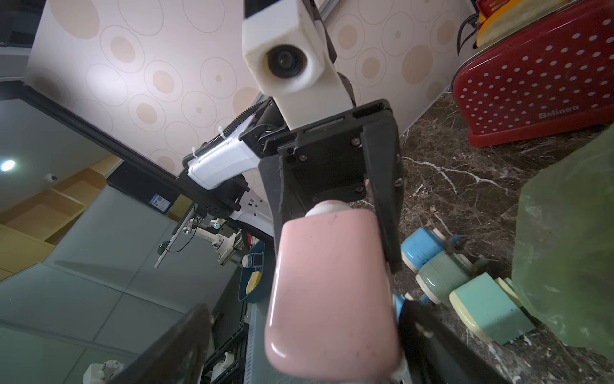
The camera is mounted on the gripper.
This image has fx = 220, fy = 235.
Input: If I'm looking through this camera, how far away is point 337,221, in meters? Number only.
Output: 0.103
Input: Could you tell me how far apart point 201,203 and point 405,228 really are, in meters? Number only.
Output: 0.463
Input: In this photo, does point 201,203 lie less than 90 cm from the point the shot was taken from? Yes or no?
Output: Yes.
